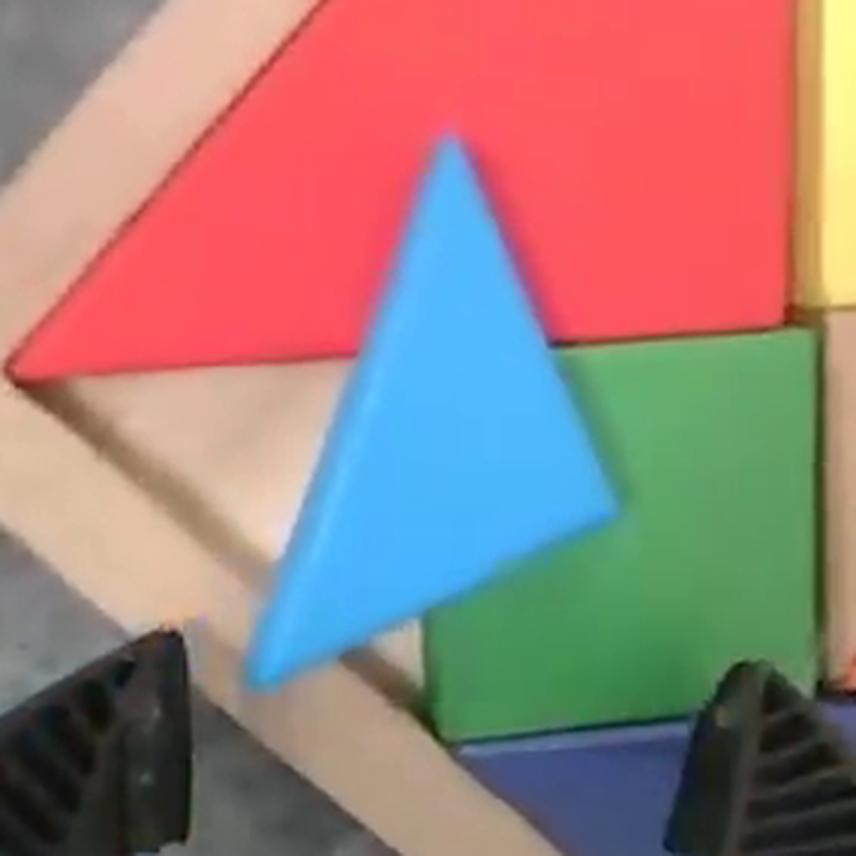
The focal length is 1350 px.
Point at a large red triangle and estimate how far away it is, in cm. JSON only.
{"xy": [557, 103], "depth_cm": 11.9}
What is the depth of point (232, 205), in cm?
11.8
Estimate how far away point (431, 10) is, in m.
0.12
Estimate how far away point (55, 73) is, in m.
0.12
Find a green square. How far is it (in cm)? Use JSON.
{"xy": [647, 536], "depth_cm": 12.5}
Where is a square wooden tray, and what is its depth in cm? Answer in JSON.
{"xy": [211, 43], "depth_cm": 11.9}
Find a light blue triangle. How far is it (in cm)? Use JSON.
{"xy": [437, 434], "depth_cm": 11.9}
